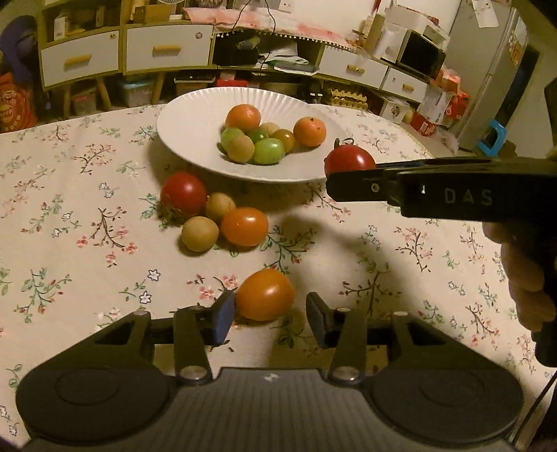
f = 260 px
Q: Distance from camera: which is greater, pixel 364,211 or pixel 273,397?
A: pixel 364,211
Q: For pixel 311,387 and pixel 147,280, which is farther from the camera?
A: pixel 147,280
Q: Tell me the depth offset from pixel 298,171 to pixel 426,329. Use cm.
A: -16.2 cm
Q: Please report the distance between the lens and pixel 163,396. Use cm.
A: 4.8 cm
